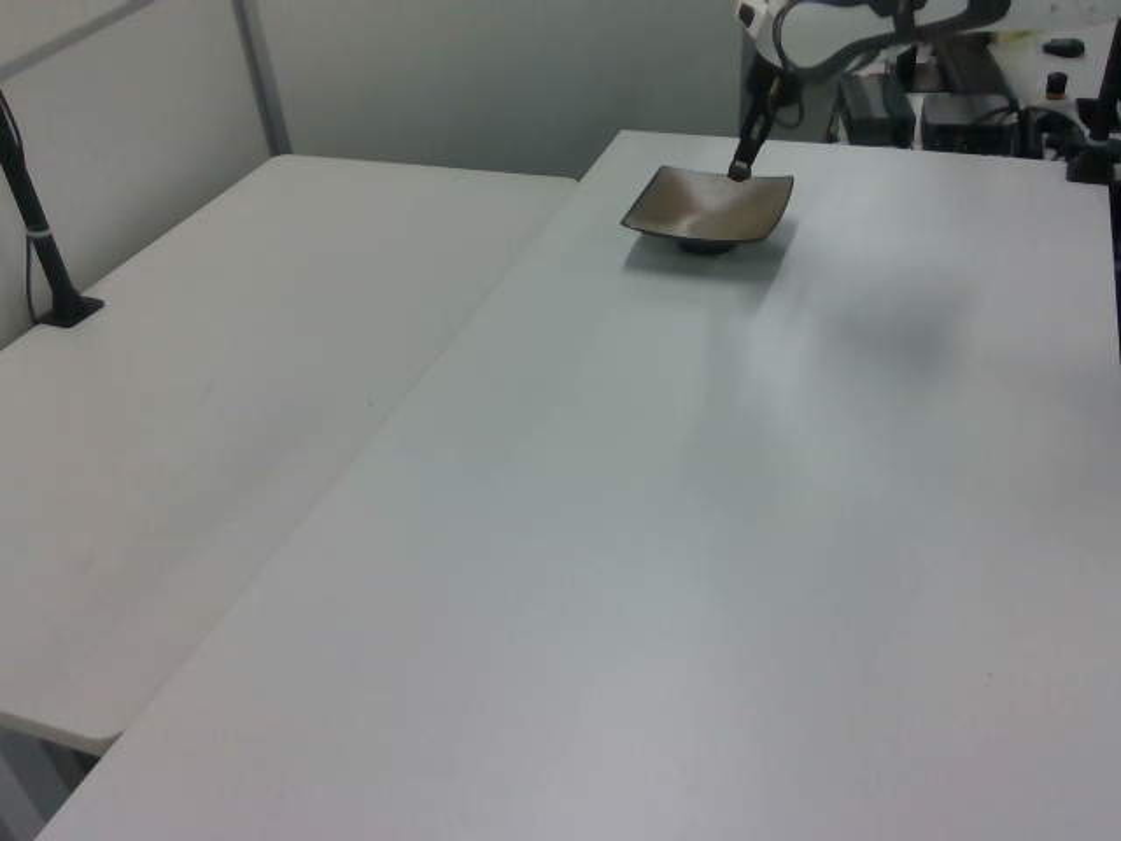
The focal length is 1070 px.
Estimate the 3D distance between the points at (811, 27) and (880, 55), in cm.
10.2
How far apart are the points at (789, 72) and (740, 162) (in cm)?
13.9
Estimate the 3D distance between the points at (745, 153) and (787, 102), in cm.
8.6
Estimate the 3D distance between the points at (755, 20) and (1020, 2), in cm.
37.0
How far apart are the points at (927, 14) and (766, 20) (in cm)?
27.2
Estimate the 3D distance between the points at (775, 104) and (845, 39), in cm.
22.4
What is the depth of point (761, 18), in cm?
129.6
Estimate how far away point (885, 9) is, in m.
1.079
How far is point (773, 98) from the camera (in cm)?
133.5
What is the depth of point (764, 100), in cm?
134.0
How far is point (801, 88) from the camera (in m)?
1.331
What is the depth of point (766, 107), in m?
1.345
